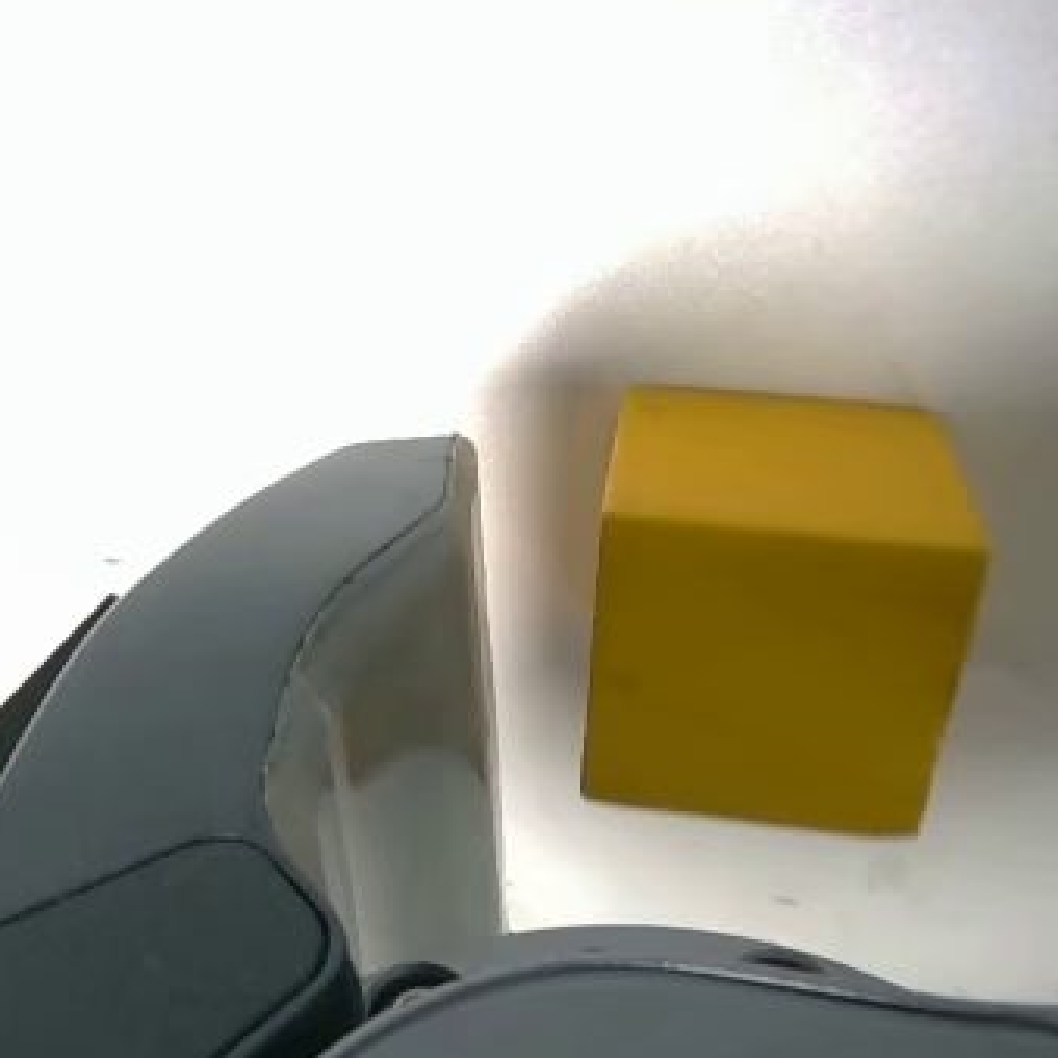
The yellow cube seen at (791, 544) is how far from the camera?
12.9 cm or so.

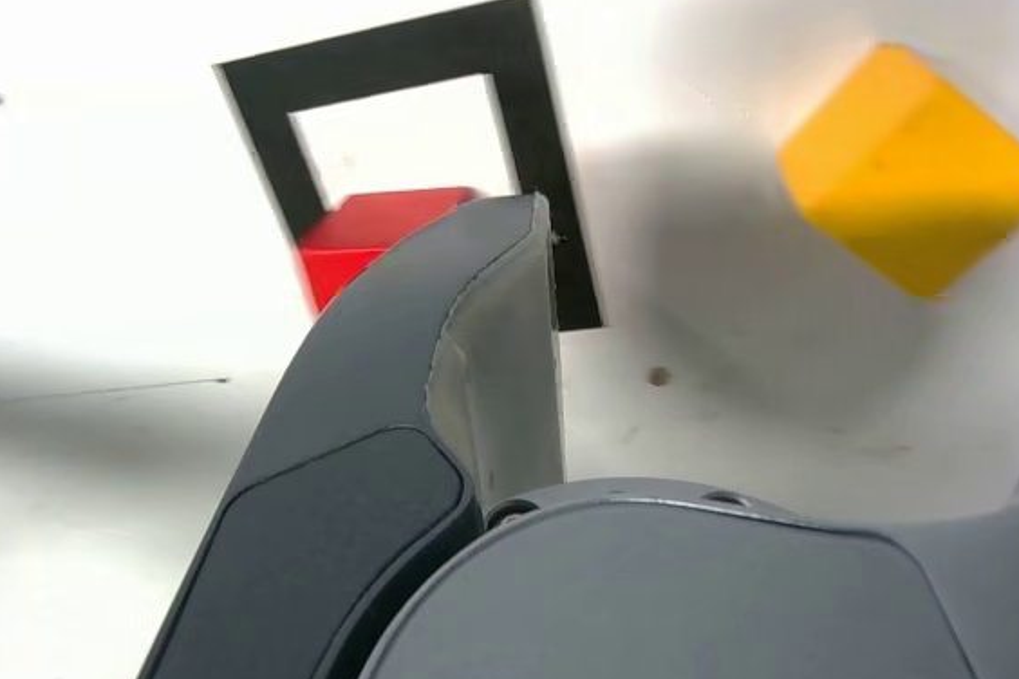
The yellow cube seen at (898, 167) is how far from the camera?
15.4 cm or so.

